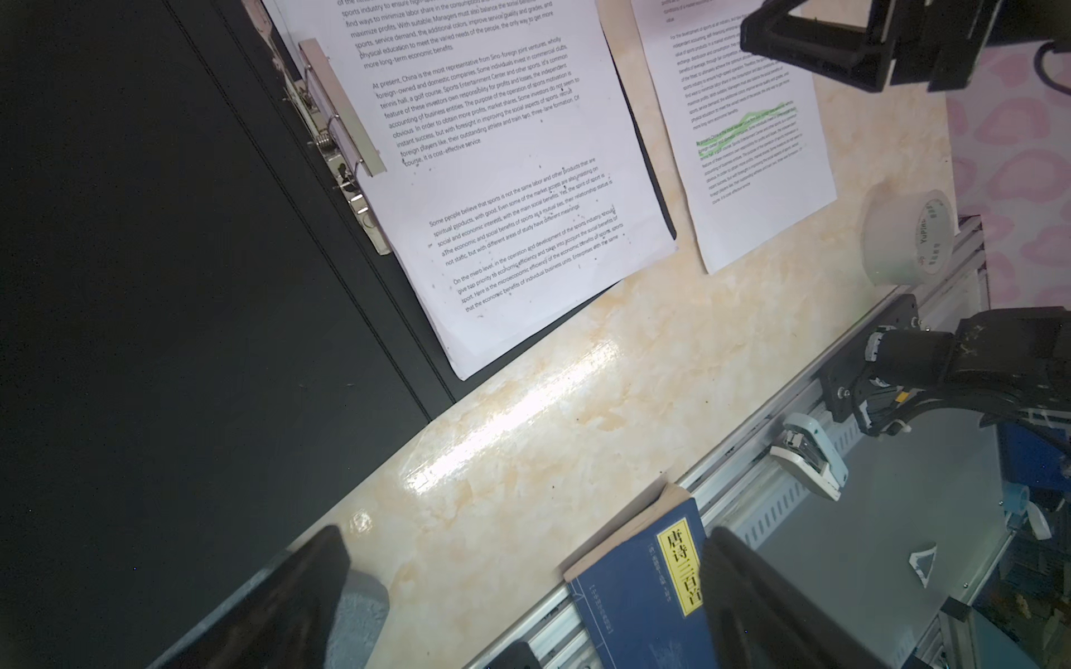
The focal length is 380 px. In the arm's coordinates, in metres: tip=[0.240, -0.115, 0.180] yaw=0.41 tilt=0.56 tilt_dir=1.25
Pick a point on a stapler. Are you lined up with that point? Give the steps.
Stapler: pixel (807, 457)
Where the gripper would land: (419, 399)
Error right in the picture: about 0.389 m
Error up in the picture: about -0.089 m
Picture right, in the arm's axes = (cos(yaw), sin(yaw)) = (cos(0.41), sin(0.41)) = (0.917, 0.399)
Picture up, in the arm's axes = (-sin(yaw), cos(yaw)) = (-0.399, 0.917)
Move = error right * picture right + error up * picture up = 0.389 * (0.917, 0.399) + (-0.089) * (-0.399, 0.917) = (0.392, 0.074) m
Goal = tip + move = (0.240, -0.115) + (0.392, 0.074) = (0.632, -0.041) m
Distance to move = sqrt(0.392^2 + 0.074^2) = 0.399 m
Lined up (within 0.02 m)? 0.399 >= 0.02, so no
